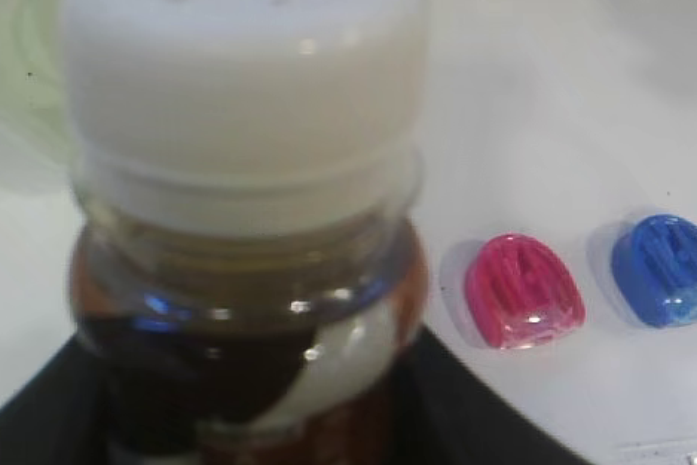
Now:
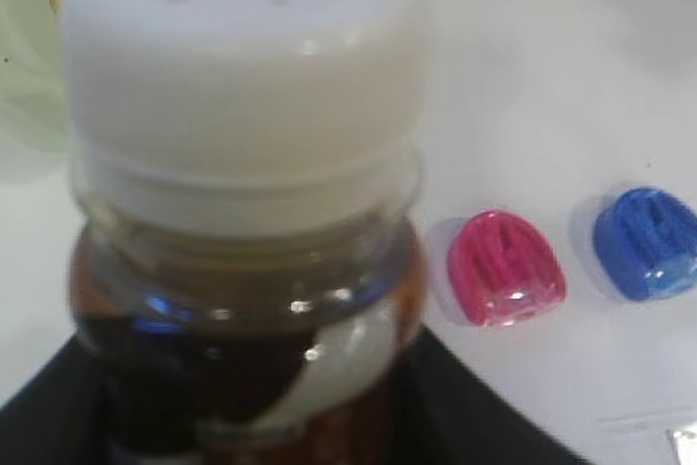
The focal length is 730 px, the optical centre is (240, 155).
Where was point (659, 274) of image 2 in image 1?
[678, 300]
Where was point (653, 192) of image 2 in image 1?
[672, 219]
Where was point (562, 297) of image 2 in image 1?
[580, 322]
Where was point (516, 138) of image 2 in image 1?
[534, 163]
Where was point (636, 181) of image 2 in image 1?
[654, 209]
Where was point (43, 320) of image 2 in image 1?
[60, 330]
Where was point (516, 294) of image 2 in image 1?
[534, 318]
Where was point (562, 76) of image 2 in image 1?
[580, 102]
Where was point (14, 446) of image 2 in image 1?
on the gripper
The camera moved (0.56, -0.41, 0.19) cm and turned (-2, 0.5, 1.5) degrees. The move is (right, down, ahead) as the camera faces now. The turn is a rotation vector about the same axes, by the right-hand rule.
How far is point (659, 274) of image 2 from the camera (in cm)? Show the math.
In image 1: (678, 300)
Lens distortion: small
With the camera's turn undone = (678, 300) rotated by (2, -0.5, -1.5) degrees = (670, 262)
Disparity in y = 262 - 274 = -12 px
Pixels from centre = 262 - 155 = 107 px
Depth = (focal length * move down - pixels from centre * move ahead) / disparity = (730 * (-0.41) - 107 * 0.19) / (-12) = (-299.3 - 20.33) / (-12) = -319.63 / (-12) = 26.6 cm
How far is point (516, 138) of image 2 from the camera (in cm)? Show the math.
In image 1: (534, 163)
Lens distortion: small
With the camera's turn undone = (534, 163) rotated by (2, -0.5, -1.5) degrees = (527, 130)
Disparity in x = 527 - 516 = 11 px
Pixels from centre = 527 - 240 = 287 px
Depth = (focal length * move right - pixels from centre * move ahead) / disparity = (730 * 0.56 - 287 * 0.19) / 11 = (408.8 - 54.53) / 11 = 354.27 / 11 = 32.2 cm
